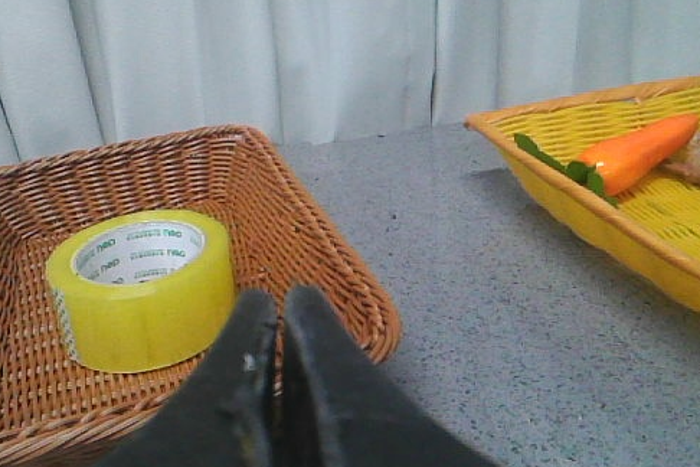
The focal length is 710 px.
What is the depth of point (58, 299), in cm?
40.4
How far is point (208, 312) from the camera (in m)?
0.41
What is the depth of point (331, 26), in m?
0.70
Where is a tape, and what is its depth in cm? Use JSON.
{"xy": [146, 300], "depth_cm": 38.8}
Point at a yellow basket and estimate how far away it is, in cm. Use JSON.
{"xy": [677, 214], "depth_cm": 53.2}
